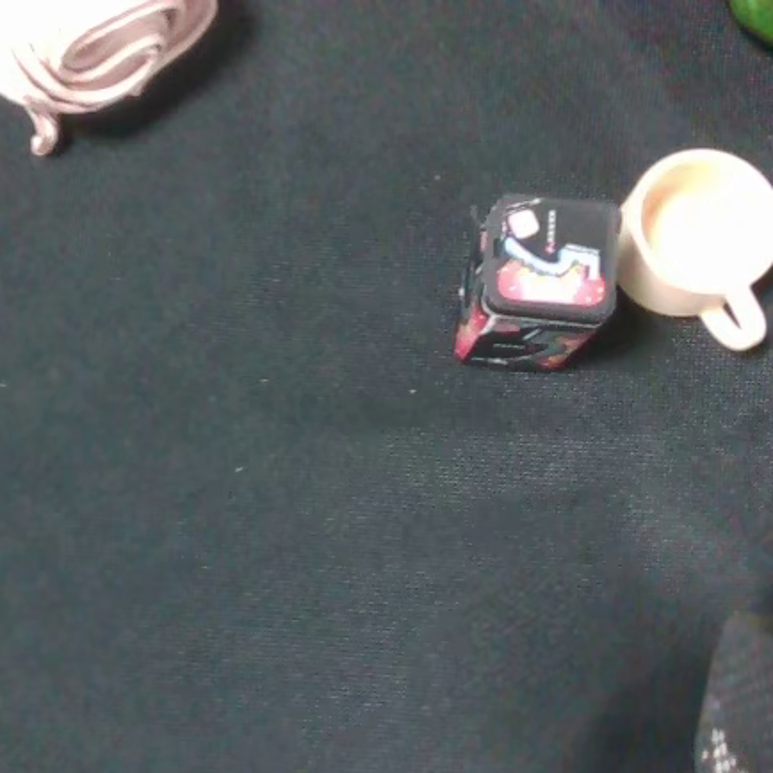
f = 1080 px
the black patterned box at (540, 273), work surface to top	3.0 inches.
